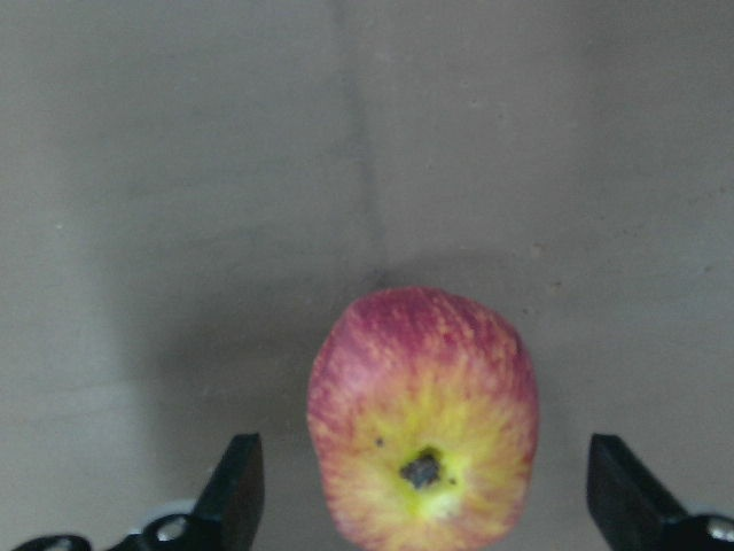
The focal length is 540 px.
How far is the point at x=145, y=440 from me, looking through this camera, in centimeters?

19.3 centimeters

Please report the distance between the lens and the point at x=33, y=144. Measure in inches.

6.8 inches

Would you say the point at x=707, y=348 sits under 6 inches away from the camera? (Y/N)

N

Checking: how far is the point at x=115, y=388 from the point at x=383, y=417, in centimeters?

11.6 centimeters

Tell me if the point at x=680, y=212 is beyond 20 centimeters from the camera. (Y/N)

N

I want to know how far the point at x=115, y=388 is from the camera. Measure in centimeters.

18.9 centimeters

